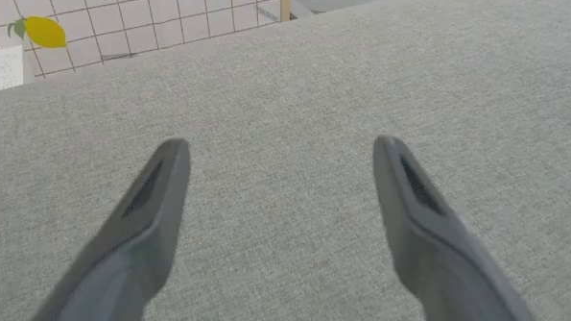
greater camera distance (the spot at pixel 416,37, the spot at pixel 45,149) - The spot at pixel 416,37
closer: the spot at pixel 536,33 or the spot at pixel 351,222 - The spot at pixel 351,222
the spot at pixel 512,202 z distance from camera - 0.204m
